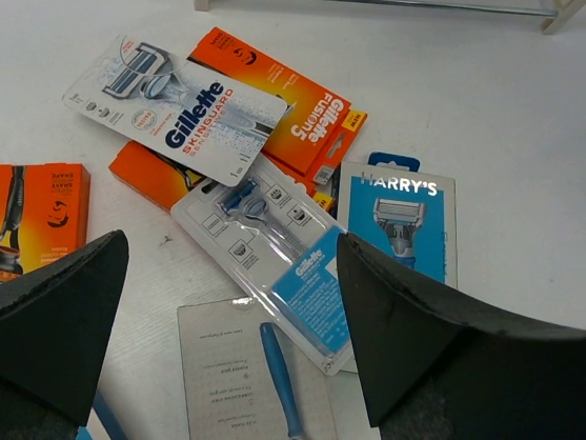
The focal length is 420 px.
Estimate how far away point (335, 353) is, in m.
0.32
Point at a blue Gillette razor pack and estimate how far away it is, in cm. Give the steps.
Position in the image: (262, 228)
Edge pixels: (250, 294), (329, 217)
Apparent span = √((329 - 250)² + (294 - 217)²) = 110 px
Physical span ≈ 9.9 cm
Distance = focal length × physical span / apparent span = 420 × 9.9 / 110 = 37.8 cm
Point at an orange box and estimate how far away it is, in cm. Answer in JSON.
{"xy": [25, 219], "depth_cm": 36.9}
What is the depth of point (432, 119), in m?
0.46
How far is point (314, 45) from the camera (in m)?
0.49
